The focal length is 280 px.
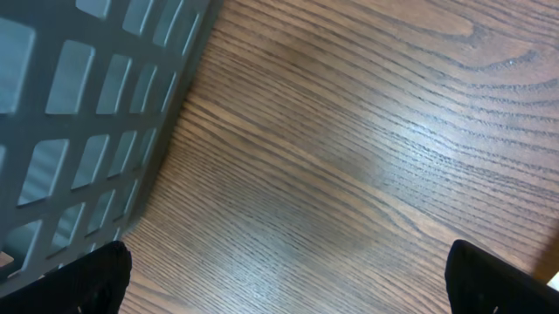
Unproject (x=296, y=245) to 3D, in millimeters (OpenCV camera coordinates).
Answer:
(12, 68, 219)

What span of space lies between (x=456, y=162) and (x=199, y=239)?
202 millimetres

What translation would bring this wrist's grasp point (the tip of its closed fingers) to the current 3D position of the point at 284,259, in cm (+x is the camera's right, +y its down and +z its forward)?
(0.3, 4.6, 12.7)

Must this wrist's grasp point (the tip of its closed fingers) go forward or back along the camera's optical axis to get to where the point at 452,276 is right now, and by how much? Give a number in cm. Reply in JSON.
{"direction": "back", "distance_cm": 2.6}

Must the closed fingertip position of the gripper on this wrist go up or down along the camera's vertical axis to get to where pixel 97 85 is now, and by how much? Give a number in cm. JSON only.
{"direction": "up", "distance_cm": 6.6}

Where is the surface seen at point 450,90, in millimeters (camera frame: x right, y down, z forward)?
(114, -46, 190)

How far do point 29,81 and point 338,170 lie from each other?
0.174 metres

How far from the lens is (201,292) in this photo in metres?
0.238

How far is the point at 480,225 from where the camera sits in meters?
0.194

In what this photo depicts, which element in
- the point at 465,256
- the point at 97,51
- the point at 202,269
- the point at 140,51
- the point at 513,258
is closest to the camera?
the point at 465,256

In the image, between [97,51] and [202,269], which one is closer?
[97,51]

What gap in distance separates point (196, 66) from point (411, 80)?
0.516ft

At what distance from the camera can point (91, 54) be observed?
11.8 centimetres

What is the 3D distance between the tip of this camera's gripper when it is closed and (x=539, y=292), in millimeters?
66

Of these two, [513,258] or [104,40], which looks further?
[513,258]

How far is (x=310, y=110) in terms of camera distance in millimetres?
207

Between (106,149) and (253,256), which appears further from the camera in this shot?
(253,256)

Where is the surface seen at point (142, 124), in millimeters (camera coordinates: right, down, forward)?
(-89, -22, 182)

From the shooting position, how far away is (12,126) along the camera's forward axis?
0.328 feet

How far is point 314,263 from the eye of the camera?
0.218 meters

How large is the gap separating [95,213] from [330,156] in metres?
0.159

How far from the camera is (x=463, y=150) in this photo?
0.629ft

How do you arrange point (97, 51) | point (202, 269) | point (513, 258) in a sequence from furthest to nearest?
point (202, 269), point (513, 258), point (97, 51)

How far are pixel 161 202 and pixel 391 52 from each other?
0.212 m

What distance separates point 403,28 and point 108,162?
207mm

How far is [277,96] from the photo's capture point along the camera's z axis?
210mm

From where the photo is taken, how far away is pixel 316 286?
0.219 m
